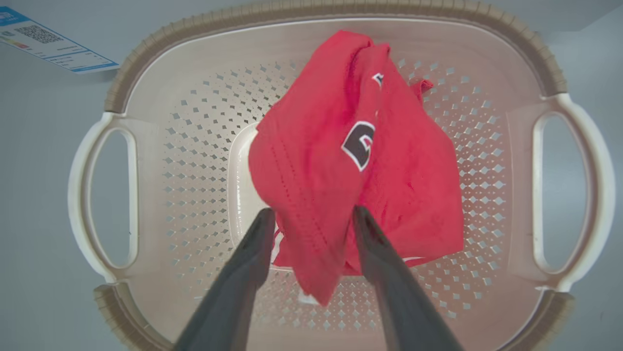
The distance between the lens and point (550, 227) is 29.1 cm.
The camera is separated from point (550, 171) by 28.6 cm.
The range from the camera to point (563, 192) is 29.0 cm.
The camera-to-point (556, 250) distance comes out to 29.5 cm.
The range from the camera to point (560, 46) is 26.8 cm.
